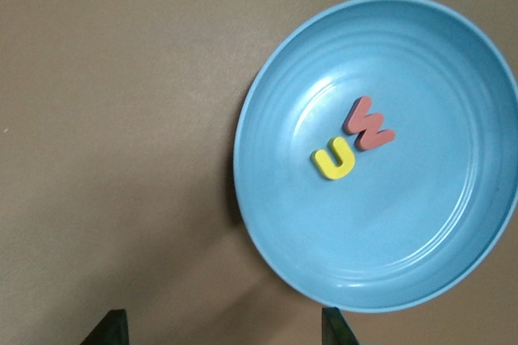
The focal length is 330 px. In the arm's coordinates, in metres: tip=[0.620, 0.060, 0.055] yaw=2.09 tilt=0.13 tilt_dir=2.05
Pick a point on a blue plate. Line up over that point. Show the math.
Blue plate: pixel (376, 238)
Spot straight below the gripper: (219, 271)
Offset right in the picture ≈ 0.111 m
Offset up in the picture ≈ 0.017 m
Picture right, in the arm's axes = (cos(yaw), sin(yaw)) = (cos(2.09), sin(2.09)) = (-0.496, 0.868)
Picture up, in the arm's axes = (-sin(yaw), cos(yaw)) = (-0.868, -0.496)
Move = offset right * picture right + offset up * picture up = 0.111 * (-0.496, 0.868) + 0.017 * (-0.868, -0.496) = (-0.070, 0.088) m
Goal = tip + move = (0.620, 0.060) + (-0.070, 0.088) = (0.550, 0.148) m
Length of the move = sqrt((-0.070)^2 + 0.088^2) = 0.112 m
Already lined up (within 0.02 m)? 0.112 >= 0.02, so no
